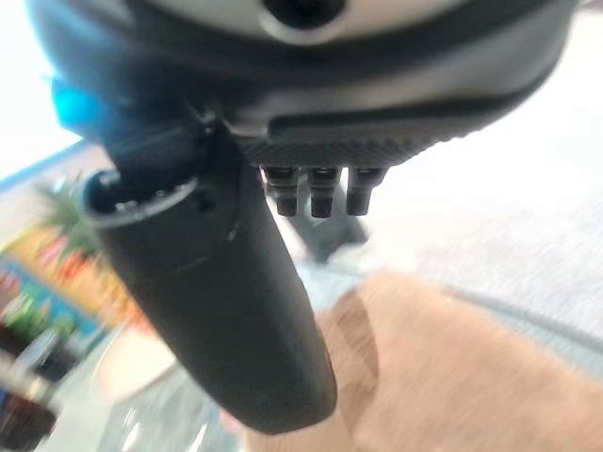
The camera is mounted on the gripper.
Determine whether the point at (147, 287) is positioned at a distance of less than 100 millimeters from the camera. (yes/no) yes
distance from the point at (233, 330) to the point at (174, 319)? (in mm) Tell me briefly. About 14 millimeters, straight-line.
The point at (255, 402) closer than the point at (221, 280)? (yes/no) no
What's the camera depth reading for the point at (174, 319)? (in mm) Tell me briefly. 64 millimeters.
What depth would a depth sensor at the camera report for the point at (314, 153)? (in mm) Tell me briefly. About 71 millimeters.
